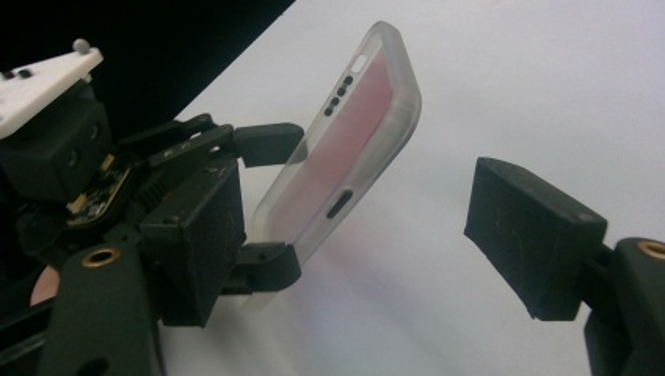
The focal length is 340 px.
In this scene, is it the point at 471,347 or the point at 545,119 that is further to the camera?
the point at 545,119

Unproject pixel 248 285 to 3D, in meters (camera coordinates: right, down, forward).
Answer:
(-0.033, 0.039, 0.135)

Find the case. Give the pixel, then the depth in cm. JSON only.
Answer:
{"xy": [345, 148], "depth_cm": 14.2}

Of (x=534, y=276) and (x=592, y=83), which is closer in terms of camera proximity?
(x=534, y=276)

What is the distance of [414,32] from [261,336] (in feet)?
1.059

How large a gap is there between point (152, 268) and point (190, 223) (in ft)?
0.041

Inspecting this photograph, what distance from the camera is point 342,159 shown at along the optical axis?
0.465ft

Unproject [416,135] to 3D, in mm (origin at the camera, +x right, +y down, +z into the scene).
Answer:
(71, -44, 286)

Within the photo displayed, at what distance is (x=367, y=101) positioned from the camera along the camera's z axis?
0.135 m

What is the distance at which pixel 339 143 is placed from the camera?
0.152 m

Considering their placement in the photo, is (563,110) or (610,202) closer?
(610,202)

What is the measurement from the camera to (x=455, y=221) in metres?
0.236

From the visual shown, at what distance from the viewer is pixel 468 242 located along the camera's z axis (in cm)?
22.5

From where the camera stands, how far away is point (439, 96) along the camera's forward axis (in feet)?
0.975

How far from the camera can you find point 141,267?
68mm

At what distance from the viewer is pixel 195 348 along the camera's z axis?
0.271m

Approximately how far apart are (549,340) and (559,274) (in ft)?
0.479

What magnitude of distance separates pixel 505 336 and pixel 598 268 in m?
0.149
